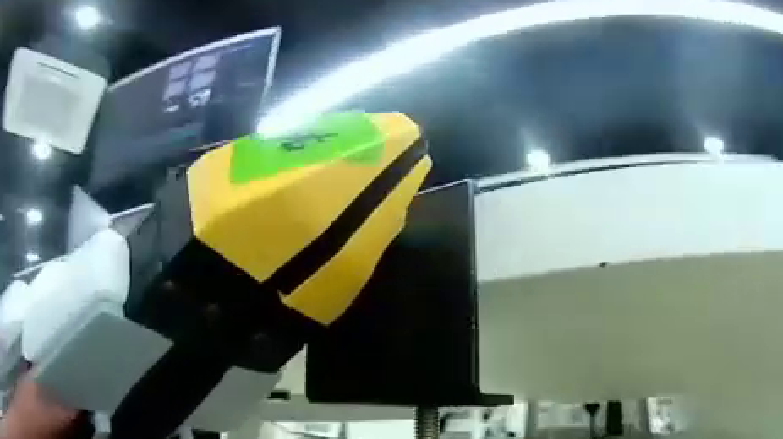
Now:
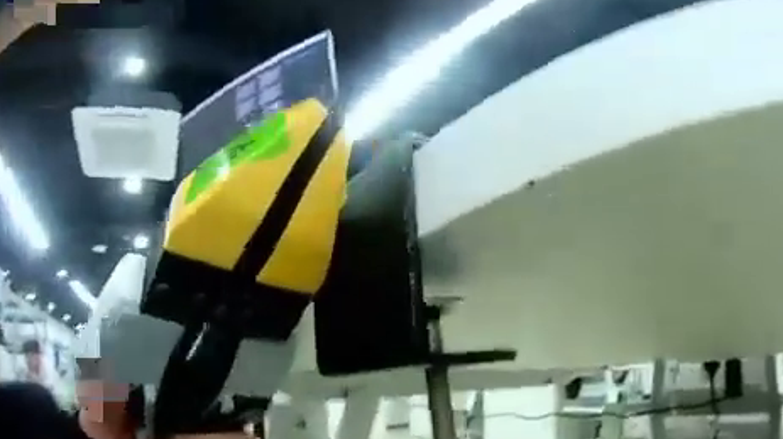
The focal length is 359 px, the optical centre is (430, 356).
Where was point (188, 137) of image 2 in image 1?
[109, 109]
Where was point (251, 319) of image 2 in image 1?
[255, 345]
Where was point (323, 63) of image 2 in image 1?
[263, 58]
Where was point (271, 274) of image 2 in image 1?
[300, 296]
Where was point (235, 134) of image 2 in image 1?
[158, 116]
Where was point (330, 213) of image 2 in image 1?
[381, 241]
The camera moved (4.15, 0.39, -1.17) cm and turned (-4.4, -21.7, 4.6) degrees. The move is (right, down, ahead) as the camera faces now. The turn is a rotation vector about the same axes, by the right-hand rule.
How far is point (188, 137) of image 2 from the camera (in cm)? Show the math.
Same point in image 1: (109, 109)
Lens distortion: too large to triangulate
Depth: about 78.0 cm
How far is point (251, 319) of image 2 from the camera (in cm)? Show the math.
Same point in image 1: (255, 345)
Lens distortion: too large to triangulate
Depth: about 9.5 cm
